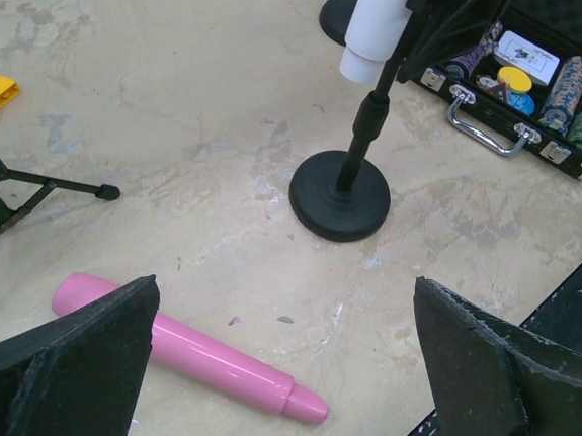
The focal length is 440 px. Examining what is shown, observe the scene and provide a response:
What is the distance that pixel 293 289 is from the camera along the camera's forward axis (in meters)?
0.419

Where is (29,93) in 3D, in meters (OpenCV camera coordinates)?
(-0.286, -0.137, 0.484)

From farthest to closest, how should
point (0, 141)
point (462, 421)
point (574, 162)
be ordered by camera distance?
point (574, 162) → point (0, 141) → point (462, 421)

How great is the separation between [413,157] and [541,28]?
1.136 ft

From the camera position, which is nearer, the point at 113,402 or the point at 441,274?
the point at 113,402

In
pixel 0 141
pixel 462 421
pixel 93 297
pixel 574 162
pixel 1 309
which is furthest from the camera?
pixel 574 162

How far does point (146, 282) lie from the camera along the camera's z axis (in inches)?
5.43

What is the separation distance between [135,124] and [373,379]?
36.3 cm

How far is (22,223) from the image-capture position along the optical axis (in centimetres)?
41.1

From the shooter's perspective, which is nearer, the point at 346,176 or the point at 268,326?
the point at 268,326

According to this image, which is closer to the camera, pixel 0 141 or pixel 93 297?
pixel 93 297

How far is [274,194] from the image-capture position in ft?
1.538

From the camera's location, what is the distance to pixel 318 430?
0.362 m

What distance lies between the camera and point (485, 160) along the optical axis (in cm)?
54.4

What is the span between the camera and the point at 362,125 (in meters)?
0.372

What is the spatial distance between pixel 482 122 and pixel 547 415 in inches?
22.56

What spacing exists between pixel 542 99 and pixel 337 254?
39.6 cm

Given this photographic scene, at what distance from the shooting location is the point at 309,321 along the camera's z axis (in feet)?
1.334

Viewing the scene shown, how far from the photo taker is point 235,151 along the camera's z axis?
48.9cm

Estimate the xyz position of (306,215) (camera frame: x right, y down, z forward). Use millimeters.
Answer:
(16, -2, 448)

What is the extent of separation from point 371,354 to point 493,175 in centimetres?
28.8

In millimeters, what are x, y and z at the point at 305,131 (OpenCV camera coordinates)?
(18, -104, 520)

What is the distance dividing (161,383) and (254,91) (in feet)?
1.141
